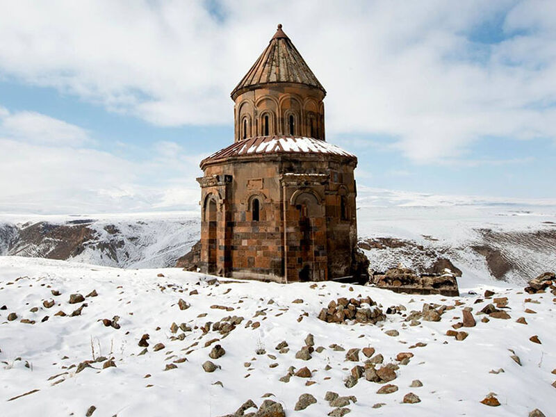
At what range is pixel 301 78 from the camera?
13914 millimetres

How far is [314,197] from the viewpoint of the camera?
1191 centimetres

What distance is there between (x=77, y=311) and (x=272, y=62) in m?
10.9

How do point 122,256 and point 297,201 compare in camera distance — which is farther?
point 122,256

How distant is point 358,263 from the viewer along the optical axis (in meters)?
13.1

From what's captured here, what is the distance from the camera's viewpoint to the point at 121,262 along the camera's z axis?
4322 centimetres

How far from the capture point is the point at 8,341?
660 cm

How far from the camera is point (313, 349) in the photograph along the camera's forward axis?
5750mm

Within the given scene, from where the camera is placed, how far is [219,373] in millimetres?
4922

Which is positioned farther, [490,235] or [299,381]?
[490,235]

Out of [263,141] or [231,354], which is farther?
[263,141]

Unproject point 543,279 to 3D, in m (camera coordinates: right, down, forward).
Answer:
(6.78, 1.80, 9.29)

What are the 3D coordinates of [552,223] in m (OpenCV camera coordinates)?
(34.92, 1.90, 46.16)

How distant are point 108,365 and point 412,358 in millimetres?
4299

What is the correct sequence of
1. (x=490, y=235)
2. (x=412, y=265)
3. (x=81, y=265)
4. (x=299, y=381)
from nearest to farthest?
(x=299, y=381) → (x=81, y=265) → (x=412, y=265) → (x=490, y=235)

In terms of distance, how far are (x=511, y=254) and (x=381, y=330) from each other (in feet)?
107

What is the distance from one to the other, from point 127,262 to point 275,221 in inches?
1438

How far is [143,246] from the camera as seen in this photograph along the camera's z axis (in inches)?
1891

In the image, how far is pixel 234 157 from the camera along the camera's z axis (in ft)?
40.7

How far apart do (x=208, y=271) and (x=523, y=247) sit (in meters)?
34.5

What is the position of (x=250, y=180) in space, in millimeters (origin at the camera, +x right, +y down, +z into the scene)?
(-935, -959, 12375)

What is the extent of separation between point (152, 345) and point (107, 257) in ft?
132

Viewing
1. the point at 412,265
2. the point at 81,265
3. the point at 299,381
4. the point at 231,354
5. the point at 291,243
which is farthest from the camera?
the point at 412,265
